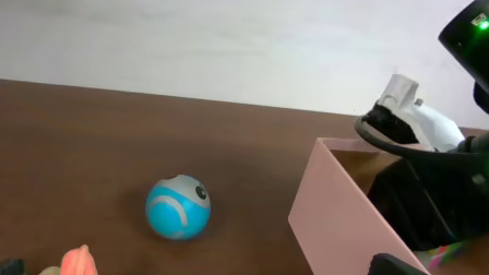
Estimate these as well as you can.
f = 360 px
Prompt: Teleop here, how wide is the blue-striped ball so I can set the jaws? Use a full sentence.
Response: A gripper closing on the blue-striped ball needs an opening of about 2.2 inches.

